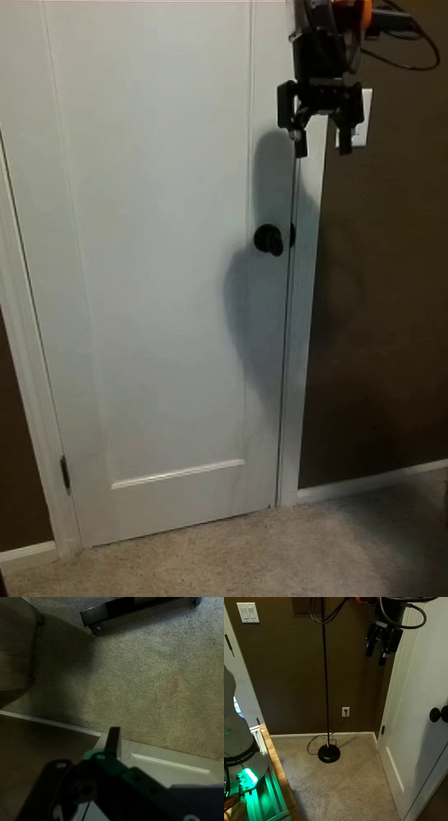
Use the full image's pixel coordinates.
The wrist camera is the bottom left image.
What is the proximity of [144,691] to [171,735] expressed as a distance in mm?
291

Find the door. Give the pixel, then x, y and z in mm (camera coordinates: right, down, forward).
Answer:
(172, 771), at (251, 260, 929)

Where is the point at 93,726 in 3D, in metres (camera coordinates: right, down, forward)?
(-0.103, 0.100, 1.295)

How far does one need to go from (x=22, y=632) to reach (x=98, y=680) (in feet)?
1.373

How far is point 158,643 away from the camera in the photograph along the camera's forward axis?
47.17 inches

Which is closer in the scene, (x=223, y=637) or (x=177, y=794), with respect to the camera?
(x=177, y=794)

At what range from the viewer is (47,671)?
127.6 centimetres

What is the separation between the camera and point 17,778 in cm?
65.5

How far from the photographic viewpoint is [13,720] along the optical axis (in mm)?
1188

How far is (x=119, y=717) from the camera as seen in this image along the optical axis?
1273 millimetres

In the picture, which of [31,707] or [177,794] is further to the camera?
[31,707]

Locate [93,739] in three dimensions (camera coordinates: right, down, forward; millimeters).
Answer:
(-91, 154, 1183)

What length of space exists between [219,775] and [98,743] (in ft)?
1.885

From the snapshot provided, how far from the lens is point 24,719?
4.154 feet

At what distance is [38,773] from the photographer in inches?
27.94

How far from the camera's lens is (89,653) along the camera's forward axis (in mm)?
1242

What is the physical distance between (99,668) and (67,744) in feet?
1.486
